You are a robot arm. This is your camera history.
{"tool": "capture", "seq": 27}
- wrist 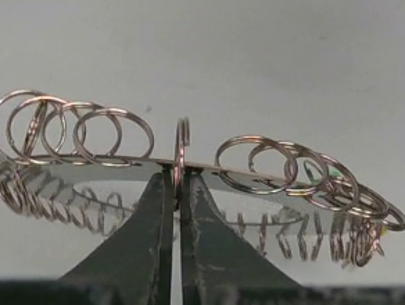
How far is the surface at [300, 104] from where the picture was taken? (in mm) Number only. 407
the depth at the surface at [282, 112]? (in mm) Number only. 407
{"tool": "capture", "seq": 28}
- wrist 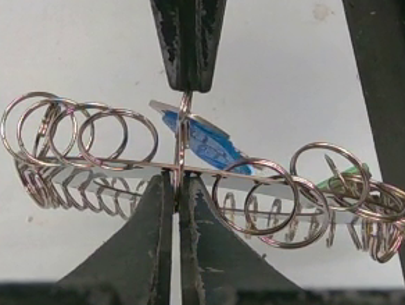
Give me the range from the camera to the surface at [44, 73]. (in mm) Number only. 427
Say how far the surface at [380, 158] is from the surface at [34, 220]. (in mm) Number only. 249
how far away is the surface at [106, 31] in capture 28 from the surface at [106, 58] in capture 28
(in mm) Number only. 23
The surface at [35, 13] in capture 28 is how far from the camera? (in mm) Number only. 443
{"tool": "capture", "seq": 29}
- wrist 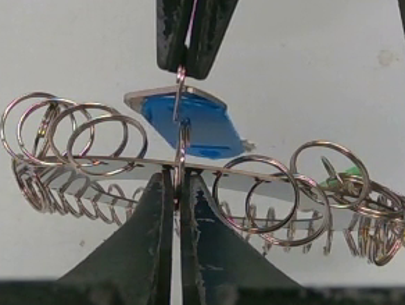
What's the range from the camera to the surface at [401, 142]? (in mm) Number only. 366
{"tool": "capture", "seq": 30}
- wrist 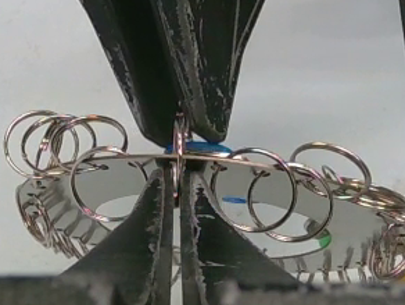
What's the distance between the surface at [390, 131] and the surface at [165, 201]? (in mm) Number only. 344
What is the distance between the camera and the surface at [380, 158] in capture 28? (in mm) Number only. 350
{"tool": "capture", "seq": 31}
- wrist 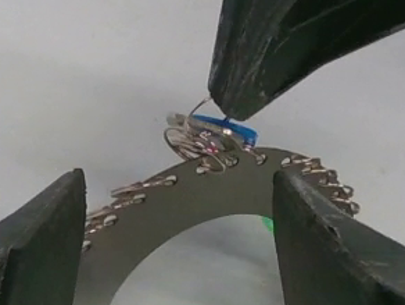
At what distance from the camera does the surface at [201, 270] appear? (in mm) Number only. 282
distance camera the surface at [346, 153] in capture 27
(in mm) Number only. 394
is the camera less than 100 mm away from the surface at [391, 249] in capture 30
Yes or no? no
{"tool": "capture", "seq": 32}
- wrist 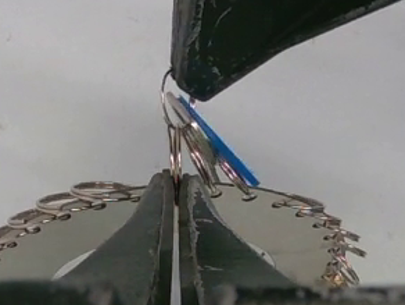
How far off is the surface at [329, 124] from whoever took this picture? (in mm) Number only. 330
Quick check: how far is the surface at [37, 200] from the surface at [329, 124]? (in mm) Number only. 179
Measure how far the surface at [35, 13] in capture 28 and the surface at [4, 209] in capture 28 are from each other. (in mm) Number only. 163
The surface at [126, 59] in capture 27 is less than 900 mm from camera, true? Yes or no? yes
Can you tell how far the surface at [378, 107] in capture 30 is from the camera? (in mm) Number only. 441
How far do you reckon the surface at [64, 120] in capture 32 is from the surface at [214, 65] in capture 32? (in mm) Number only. 216
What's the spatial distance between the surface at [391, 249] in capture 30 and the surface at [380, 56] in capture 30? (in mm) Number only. 320
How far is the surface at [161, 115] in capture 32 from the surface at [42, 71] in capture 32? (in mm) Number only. 92
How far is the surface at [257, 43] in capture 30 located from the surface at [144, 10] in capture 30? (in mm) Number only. 370
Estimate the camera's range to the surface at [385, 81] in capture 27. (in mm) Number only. 405
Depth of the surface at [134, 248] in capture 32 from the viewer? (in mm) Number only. 94
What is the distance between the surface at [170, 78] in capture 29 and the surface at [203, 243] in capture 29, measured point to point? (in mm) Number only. 335
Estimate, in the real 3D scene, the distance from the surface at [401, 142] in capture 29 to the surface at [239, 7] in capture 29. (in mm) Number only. 160
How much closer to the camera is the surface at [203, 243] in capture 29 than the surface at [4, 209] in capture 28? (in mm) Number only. 313
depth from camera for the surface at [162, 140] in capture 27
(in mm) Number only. 412
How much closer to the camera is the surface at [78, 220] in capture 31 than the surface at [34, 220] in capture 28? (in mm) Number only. 262
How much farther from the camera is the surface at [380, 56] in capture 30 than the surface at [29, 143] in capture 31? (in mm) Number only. 152
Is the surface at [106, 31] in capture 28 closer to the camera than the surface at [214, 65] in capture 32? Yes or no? no
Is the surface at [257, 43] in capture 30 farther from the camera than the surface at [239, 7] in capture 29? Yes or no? yes
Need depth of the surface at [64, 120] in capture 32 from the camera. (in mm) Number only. 341
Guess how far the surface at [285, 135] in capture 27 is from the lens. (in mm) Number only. 402
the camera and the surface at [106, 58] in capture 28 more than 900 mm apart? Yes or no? no
